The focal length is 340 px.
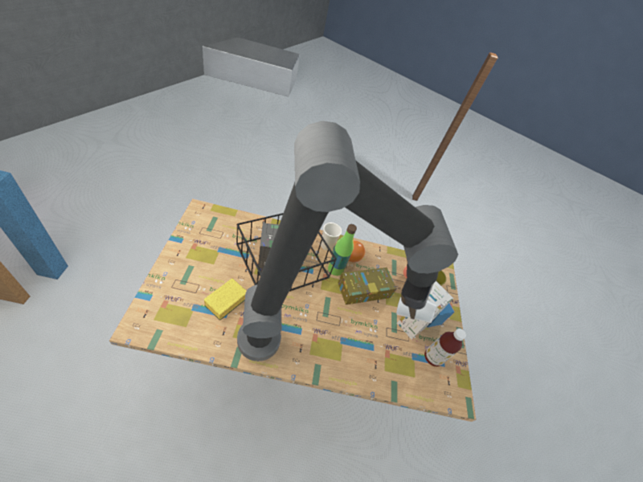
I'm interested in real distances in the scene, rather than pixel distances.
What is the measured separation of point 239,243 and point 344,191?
79.8 centimetres

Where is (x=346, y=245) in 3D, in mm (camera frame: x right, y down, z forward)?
(83, 14, 1125)

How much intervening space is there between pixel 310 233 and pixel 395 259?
80.3 centimetres

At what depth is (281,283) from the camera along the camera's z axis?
0.73 m

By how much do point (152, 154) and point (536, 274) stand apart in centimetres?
286.0

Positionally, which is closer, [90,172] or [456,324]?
[456,324]

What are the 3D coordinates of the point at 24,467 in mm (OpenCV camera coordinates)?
(-1089, 830, 1261)

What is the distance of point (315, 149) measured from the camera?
49.8cm

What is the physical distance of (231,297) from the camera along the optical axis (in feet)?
3.48

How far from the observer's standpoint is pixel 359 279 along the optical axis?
1.17 metres

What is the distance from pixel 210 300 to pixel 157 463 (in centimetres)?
81.2

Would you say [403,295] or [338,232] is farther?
[338,232]

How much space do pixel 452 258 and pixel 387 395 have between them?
20.97 inches

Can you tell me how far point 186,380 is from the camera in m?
1.55

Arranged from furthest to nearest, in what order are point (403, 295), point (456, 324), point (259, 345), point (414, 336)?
point (456, 324) > point (414, 336) > point (259, 345) > point (403, 295)

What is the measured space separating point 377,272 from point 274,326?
1.589 feet

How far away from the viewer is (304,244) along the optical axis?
0.64 m

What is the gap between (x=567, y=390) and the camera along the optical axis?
6.234ft

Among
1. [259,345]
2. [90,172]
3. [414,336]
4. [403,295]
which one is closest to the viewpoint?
[403,295]

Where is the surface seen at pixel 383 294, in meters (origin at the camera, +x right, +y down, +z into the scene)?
(0.215, 0.184, 1.187)

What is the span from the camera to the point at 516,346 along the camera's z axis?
2019mm

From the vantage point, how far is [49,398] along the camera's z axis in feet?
4.63
